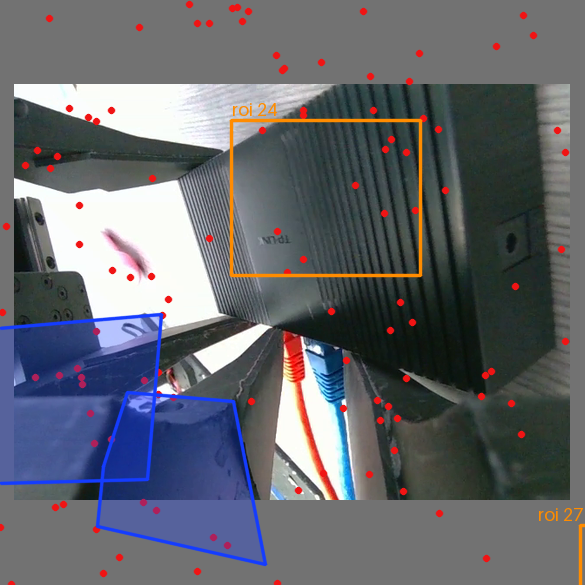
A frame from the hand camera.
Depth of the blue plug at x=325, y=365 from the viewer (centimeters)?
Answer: 13.9 cm
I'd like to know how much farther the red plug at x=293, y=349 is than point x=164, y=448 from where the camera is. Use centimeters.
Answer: 11.6 cm
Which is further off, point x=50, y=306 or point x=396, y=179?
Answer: Point x=50, y=306
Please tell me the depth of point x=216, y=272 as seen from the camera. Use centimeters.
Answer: 16.8 cm
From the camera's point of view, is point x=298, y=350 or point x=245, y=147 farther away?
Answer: Point x=298, y=350
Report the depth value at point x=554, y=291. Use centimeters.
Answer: 7.8 cm
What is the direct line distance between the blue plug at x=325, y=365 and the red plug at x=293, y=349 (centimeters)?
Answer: 2.4 cm
